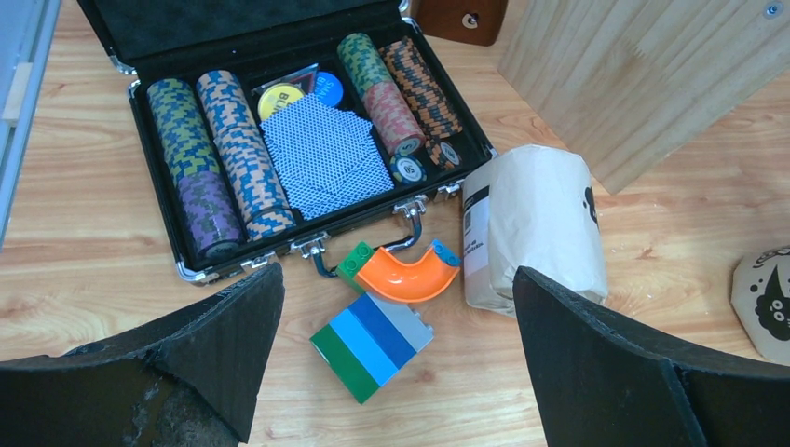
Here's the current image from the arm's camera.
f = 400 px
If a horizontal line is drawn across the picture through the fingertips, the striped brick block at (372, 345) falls below it.
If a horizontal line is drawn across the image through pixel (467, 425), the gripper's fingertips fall above it.
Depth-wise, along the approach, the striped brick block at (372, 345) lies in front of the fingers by 4.6 centimetres.
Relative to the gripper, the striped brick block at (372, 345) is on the left.
